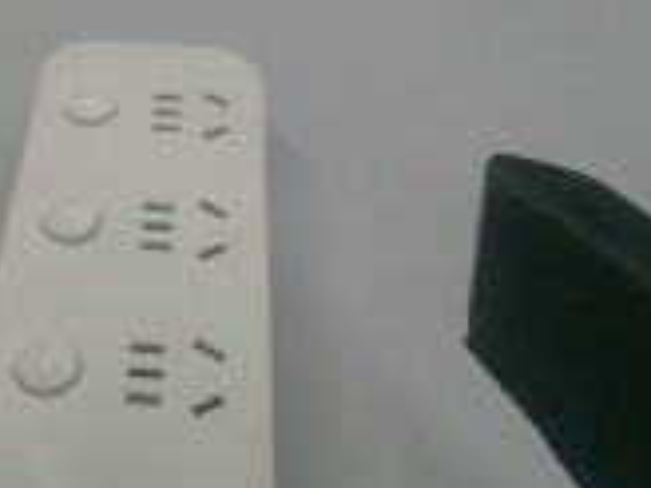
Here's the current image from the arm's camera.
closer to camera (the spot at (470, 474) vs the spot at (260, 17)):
spot at (470, 474)
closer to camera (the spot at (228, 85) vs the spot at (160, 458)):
spot at (160, 458)
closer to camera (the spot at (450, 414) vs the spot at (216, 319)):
spot at (216, 319)
